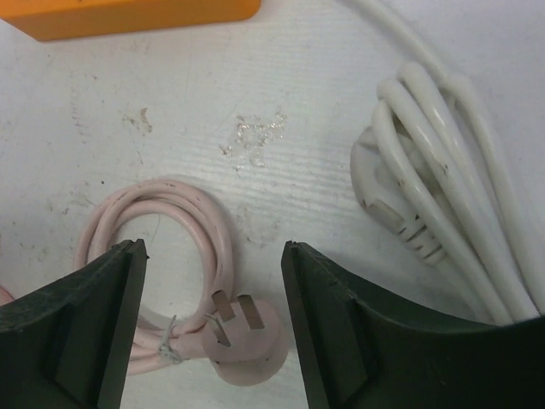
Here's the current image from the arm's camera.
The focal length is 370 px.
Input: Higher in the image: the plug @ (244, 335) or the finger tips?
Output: the finger tips
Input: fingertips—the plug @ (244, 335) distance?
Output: 4.0 centimetres
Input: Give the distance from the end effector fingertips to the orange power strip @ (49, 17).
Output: 16.7 centimetres
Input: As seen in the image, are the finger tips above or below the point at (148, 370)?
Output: above
